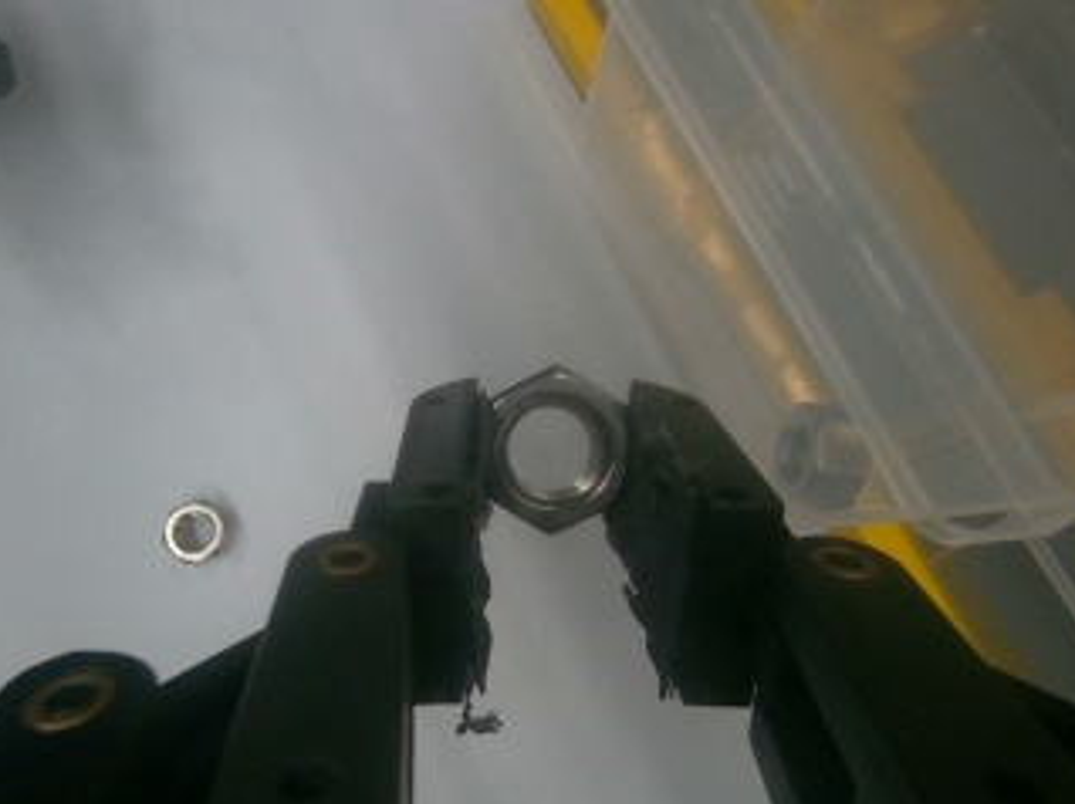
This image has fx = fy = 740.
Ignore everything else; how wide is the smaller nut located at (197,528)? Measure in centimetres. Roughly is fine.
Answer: Roughly 2 cm.
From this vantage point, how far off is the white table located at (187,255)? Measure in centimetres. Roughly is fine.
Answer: Roughly 30 cm.
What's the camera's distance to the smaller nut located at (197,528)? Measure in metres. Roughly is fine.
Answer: Roughly 0.27 m.
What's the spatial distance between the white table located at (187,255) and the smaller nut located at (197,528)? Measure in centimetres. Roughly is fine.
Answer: Roughly 11 cm.
